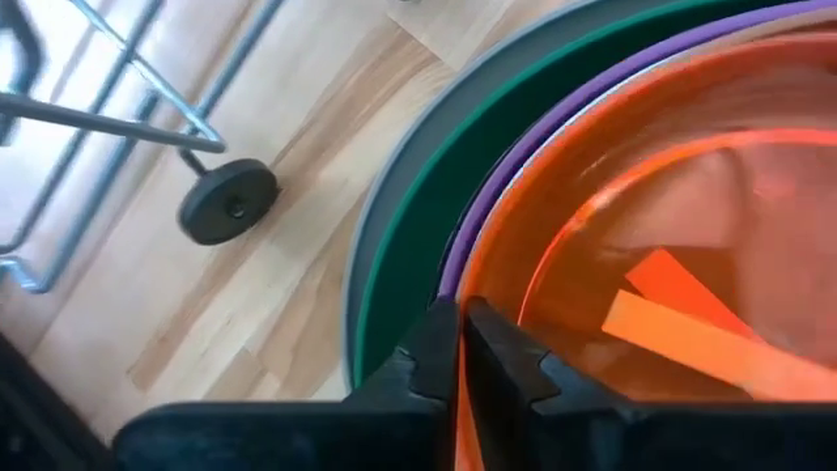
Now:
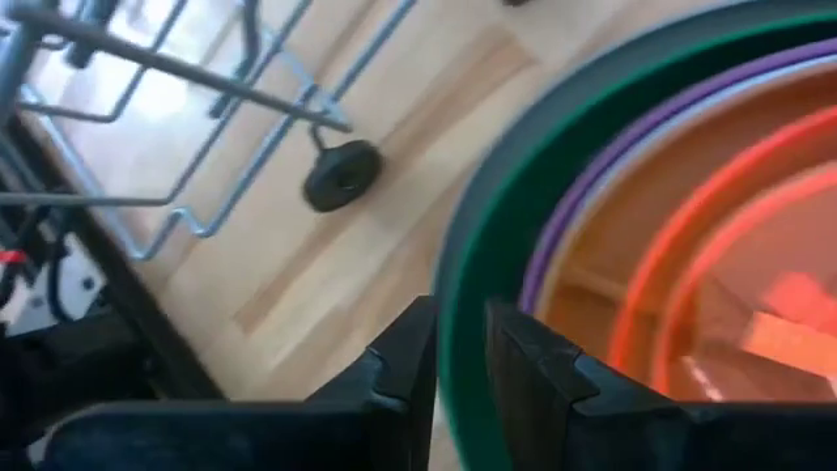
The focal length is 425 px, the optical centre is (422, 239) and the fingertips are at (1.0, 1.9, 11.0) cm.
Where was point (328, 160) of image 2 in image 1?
[205, 185]
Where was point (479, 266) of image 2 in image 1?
[385, 282]
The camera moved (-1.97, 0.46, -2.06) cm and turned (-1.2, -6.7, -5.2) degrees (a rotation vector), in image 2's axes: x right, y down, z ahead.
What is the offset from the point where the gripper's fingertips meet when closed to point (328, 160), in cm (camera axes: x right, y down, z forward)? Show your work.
Match in image 1: (205, 185)
Lens distortion: small
Corrected for the turn = (205, 185) rotated by (1.2, 6.7, 5.2) degrees = (270, 162)
Shift in x = 270 - 328 = -58 px
Pixels from centre = 270 - 422 = -152 px
Depth = (focal length * move right - pixels from centre * move ahead) / shift = (425 * (-1.97) - (-152) * (-2.06)) / (-58) = (-837.25 - 313.12) / (-58) = -1150.37 / (-58) = 19.8 cm
Right of the camera = (x - centre x) * depth / focal length = (328 - 422) * 19.8 / 425 = -4.4 cm
Down from the camera = (y - centre y) * depth / focal length = (160 - 239) * 19.8 / 425 = -3.7 cm
Offset = (right, down, depth) - fingertips = (-4.4, -3.7, 19.8) - (1.0, 1.9, 11.0) = (-5.4, -5.6, 8.8) cm
Is that point where the fingertips would close? no
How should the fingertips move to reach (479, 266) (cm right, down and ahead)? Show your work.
Match in image 1: (385, 282)
Lens distortion: small
Corrected for the turn = (385, 282) rotated by (1.2, 6.7, 5.2) degrees = (431, 272)
Shift in x = 431 - 479 = -48 px
Pixels from centre = 431 - 422 = 9 px
Depth = (focal length * move right - pixels from centre * move ahead) / shift = (425 * (-1.97) - 9 * (-2.06)) / (-48) = (-837.25 - (-18.54)) / (-48) = -818.71 / (-48) = 17.1 cm
Right of the camera = (x - centre x) * depth / focal length = (479 - 422) * 17.1 / 425 = 2.3 cm
Down from the camera = (y - centre y) * depth / focal length = (266 - 239) * 17.1 / 425 = 1.1 cm
Offset = (right, down, depth) - fingertips = (2.3, 1.1, 17.1) - (1.0, 1.9, 11.0) = (1.3, -0.8, 6.1) cm
Is that point where the fingertips would close? no
